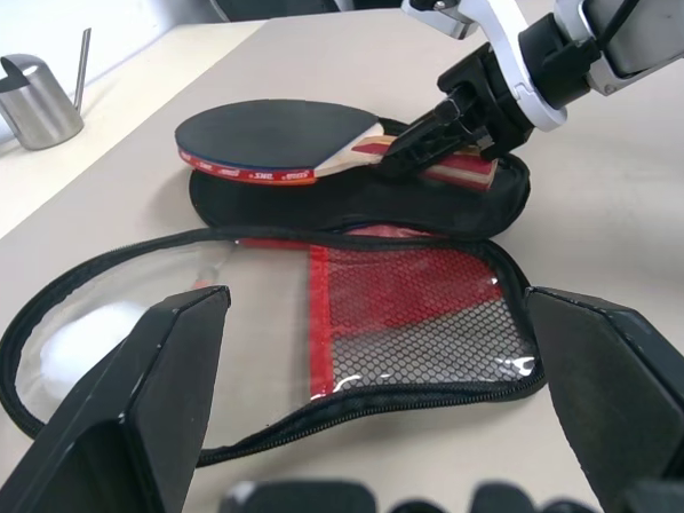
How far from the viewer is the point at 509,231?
28.2cm

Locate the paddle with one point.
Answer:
(275, 137)

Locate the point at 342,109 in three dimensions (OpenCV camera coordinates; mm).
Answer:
(1, -130, 400)

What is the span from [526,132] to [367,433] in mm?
195

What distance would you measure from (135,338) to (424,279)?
0.21 meters

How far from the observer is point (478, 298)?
0.25m

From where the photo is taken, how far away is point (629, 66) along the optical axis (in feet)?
0.74

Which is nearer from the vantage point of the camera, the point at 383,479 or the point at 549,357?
the point at 549,357

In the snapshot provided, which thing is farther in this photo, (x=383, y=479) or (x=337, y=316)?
(x=337, y=316)

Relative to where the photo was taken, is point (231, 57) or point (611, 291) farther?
point (231, 57)

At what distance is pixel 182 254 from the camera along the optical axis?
0.33 m

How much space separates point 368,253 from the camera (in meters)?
0.29

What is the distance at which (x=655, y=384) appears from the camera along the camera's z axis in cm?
6.2

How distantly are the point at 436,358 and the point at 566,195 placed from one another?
153 mm

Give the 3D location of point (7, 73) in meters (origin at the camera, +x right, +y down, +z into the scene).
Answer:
(-0.403, -0.220, 0.538)

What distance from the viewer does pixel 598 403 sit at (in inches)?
2.92

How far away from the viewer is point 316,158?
32.2cm

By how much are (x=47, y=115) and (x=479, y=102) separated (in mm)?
543
